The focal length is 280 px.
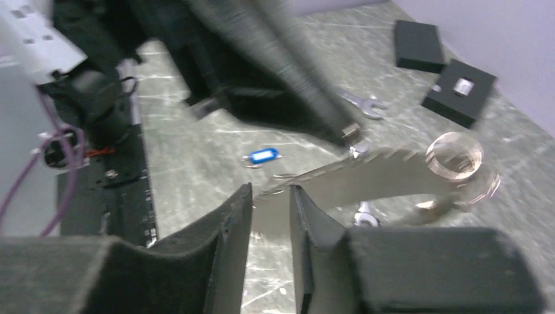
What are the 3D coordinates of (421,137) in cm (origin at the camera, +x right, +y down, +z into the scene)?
(25.1, -3.4, 51.2)

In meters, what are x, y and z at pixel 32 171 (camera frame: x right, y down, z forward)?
(-0.382, 0.024, 0.429)

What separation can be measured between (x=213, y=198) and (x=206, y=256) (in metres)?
0.371

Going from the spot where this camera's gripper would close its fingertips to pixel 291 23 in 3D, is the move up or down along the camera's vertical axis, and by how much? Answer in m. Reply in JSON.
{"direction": "up", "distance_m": 0.080}

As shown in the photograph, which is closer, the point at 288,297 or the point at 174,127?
the point at 288,297

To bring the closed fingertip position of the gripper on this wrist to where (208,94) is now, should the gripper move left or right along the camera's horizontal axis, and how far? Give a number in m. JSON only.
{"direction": "left", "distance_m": 0.039}

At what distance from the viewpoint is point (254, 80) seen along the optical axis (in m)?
0.150

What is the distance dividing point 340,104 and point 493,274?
102mm

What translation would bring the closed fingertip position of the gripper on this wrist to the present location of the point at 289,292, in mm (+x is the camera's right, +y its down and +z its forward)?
(14, 152, 204)

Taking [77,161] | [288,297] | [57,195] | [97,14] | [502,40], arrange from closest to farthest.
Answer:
[97,14] < [288,297] < [57,195] < [77,161] < [502,40]

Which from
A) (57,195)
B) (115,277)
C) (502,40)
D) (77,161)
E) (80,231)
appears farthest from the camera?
(502,40)

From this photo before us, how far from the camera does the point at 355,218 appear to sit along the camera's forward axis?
0.413m

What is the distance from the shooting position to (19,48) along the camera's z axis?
310 millimetres

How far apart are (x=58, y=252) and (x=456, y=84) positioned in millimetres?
668

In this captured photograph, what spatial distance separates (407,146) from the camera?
0.497m

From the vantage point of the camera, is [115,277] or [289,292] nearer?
[115,277]

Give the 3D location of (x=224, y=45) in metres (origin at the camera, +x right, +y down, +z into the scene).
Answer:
(-0.031, -0.058, 0.150)

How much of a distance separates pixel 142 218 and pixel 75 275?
0.413 m

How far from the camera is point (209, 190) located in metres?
0.430

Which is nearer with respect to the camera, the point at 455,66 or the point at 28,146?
the point at 28,146

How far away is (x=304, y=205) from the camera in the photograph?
0.108 metres

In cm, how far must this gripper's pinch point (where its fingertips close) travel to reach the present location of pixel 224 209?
4.6

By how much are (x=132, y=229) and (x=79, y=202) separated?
0.092m

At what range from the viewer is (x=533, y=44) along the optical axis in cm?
52.2

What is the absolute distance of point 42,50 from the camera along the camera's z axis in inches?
12.43

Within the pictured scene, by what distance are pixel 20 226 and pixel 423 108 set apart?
681 millimetres

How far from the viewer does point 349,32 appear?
69.7cm
